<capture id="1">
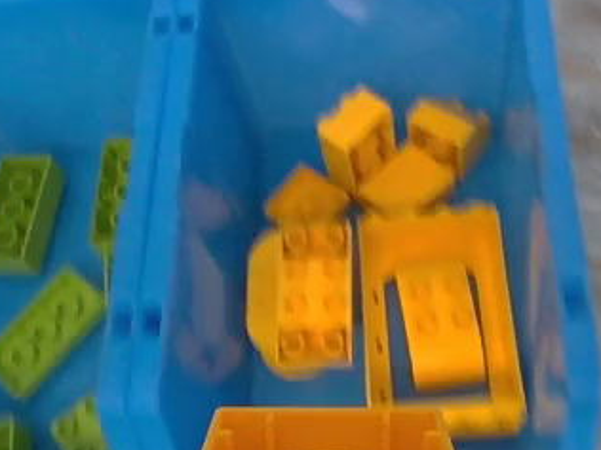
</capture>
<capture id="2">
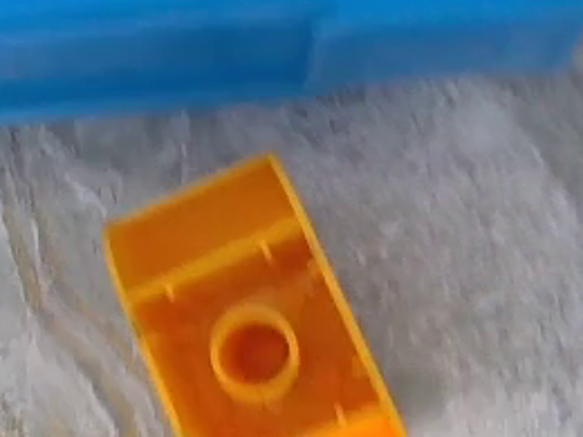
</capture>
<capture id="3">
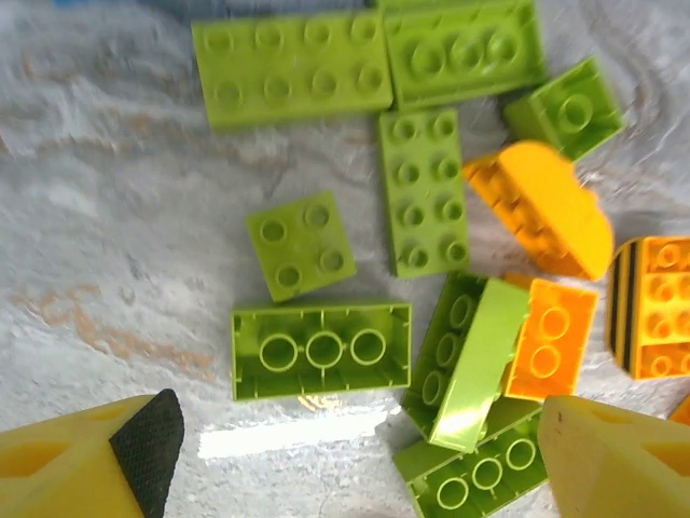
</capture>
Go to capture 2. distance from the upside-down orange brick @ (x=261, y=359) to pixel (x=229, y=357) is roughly 0.006 m
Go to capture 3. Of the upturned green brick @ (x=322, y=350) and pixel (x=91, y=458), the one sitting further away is the upturned green brick @ (x=322, y=350).
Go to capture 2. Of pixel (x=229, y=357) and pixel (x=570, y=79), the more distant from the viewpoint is pixel (x=570, y=79).
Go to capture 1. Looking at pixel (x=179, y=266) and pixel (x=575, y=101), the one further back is pixel (x=575, y=101).
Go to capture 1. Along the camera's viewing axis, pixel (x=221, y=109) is 0.344 m out.
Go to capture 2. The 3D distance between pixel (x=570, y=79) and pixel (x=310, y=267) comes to 0.073 m.
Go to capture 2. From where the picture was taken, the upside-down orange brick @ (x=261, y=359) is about 0.139 m away.
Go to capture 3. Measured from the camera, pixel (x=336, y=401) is 0.175 m away.
